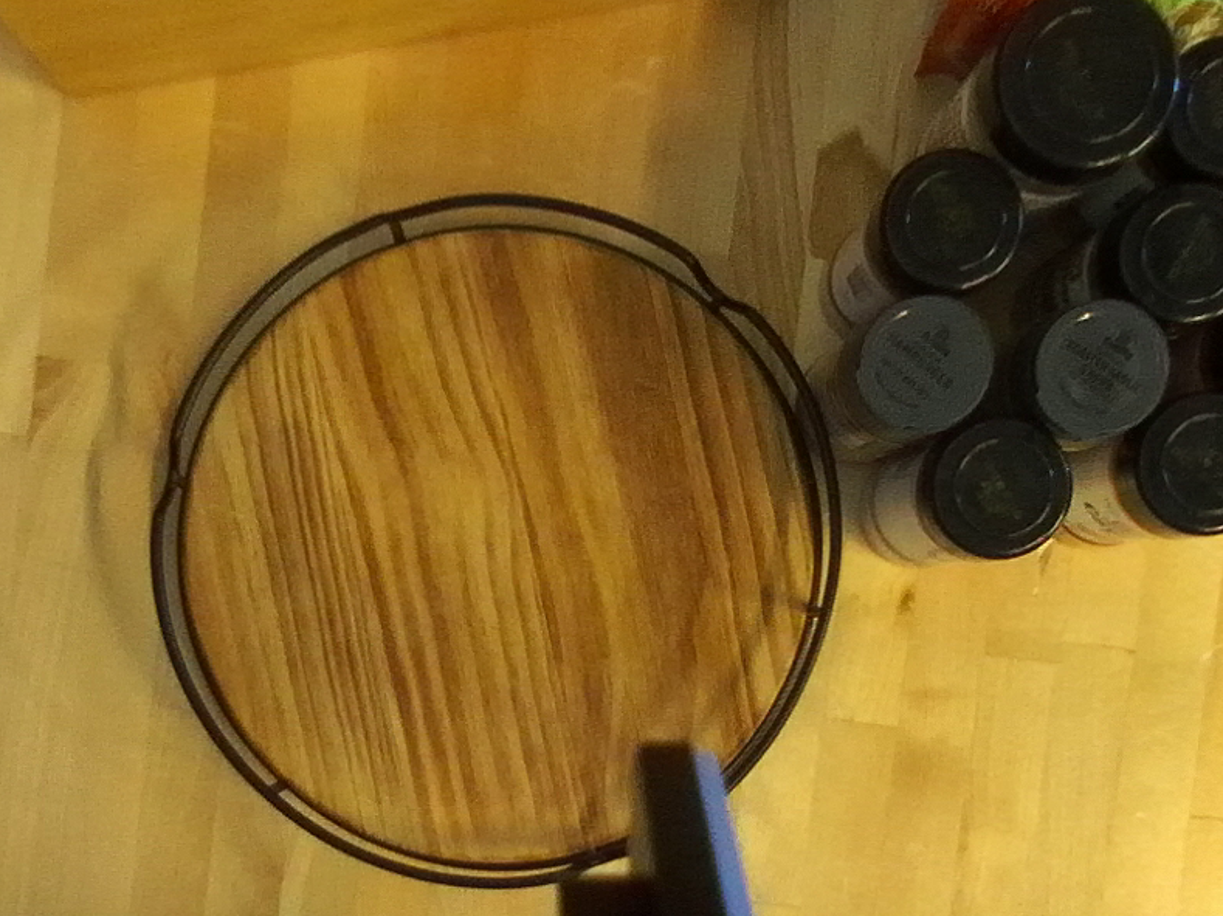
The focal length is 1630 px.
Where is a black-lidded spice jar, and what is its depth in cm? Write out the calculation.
Location: (974, 490)
Edge pixels: (961, 429), (969, 558)
Span in the image = sqrt((969 - 961)^2 + (558 - 429)^2) = 129 px
True span: about 3.9 cm
Distance = focal length * true span / span in the image = 1630 * 3.9 / 129 = 49.3 cm
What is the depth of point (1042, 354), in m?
0.49
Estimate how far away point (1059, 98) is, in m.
0.48
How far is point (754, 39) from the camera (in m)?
0.60
